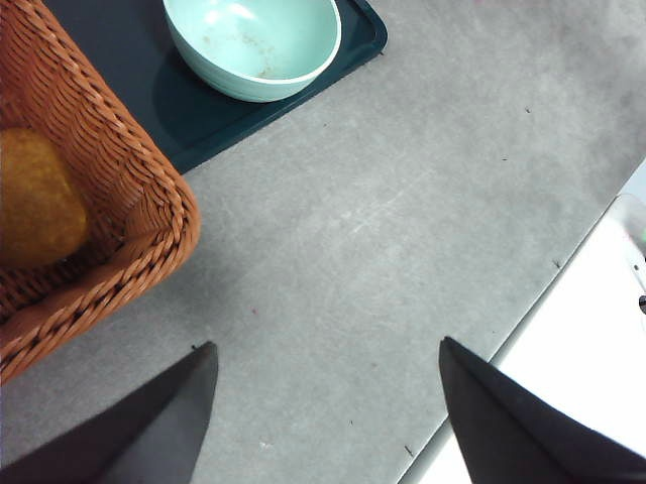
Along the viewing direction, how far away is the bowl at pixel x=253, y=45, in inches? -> Approximately 14.2 inches.
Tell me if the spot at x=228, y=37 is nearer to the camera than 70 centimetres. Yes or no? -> Yes
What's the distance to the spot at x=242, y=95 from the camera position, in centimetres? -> It's 31.5 centimetres away.
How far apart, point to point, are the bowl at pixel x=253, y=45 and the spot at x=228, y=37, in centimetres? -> Estimated: 2.0 centimetres.
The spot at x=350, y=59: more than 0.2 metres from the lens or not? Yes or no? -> Yes
